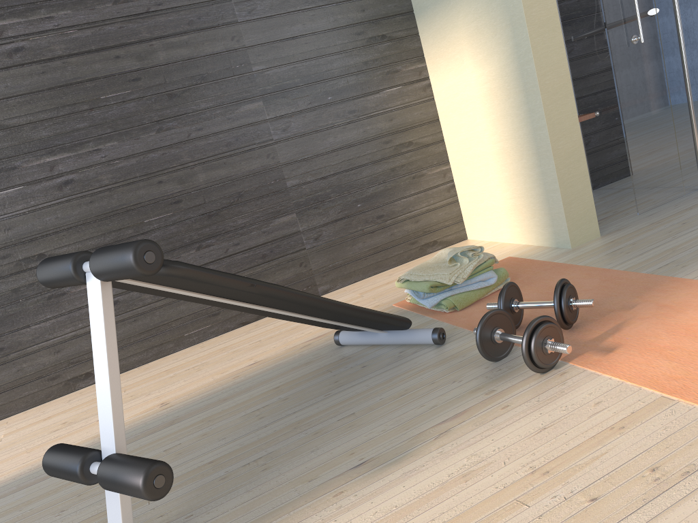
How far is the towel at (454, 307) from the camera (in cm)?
278.1
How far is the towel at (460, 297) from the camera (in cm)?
275.6
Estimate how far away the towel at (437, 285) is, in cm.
277.0
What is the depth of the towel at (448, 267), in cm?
274.5
